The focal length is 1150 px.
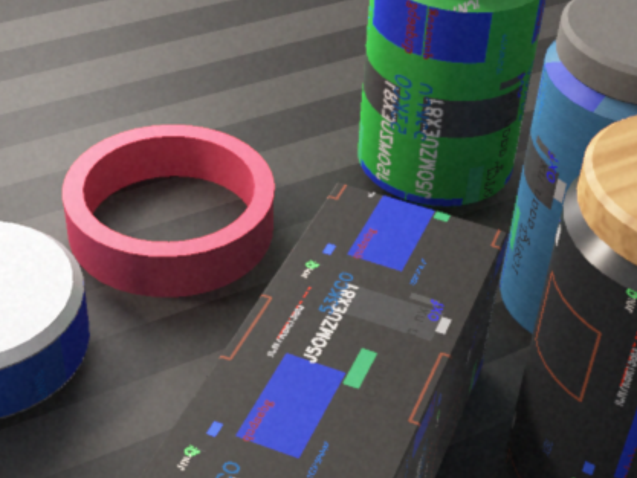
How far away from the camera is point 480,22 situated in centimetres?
47.9

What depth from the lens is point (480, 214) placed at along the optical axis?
550mm

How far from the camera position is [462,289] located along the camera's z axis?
401mm

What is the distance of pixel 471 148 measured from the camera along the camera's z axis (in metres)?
0.524

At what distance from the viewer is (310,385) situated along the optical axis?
36.5 centimetres

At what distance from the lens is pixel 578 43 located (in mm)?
404

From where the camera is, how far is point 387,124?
0.529 meters

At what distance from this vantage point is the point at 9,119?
59.1 centimetres
